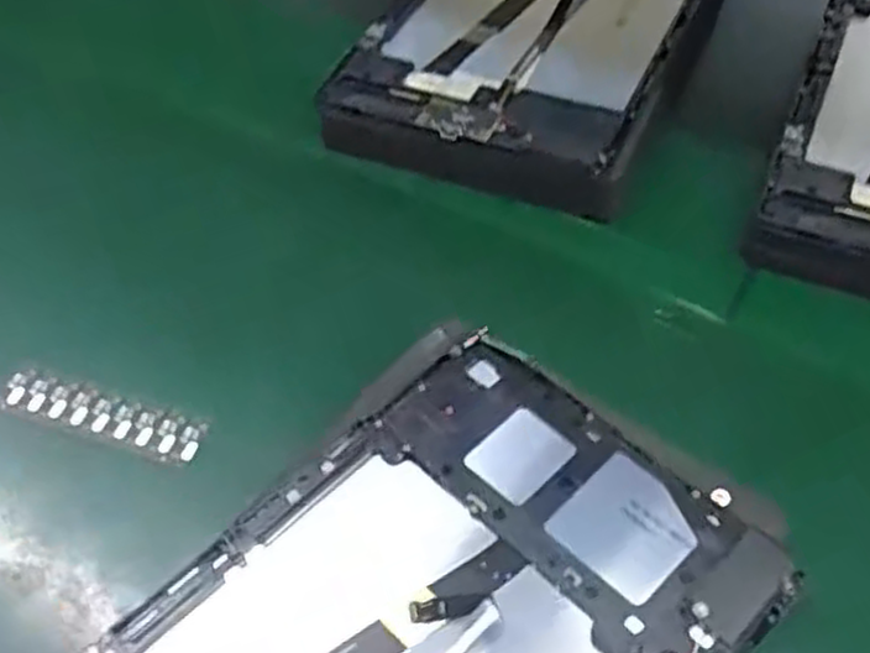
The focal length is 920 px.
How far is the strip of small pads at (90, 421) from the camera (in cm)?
36.8
